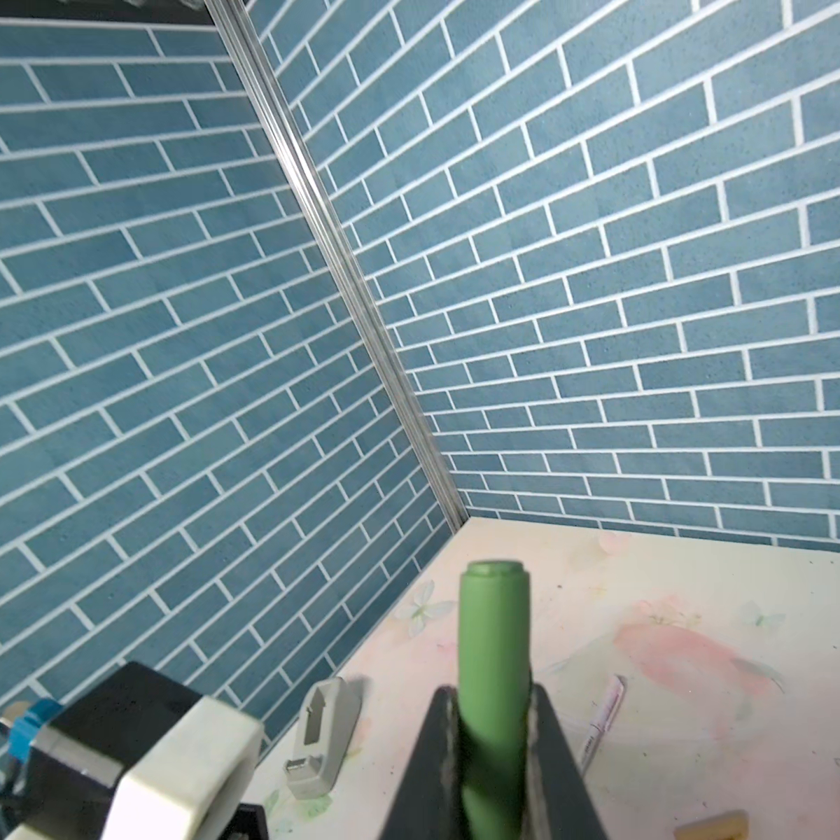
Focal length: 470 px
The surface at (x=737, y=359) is 24.1 cm above the table.
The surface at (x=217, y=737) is 39.0 cm above the table.
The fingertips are 39.3 cm off the table.
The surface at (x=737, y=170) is 42.0 cm above the table.
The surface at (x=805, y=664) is 0.0 cm above the table.
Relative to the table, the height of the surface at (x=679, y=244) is 37.2 cm.
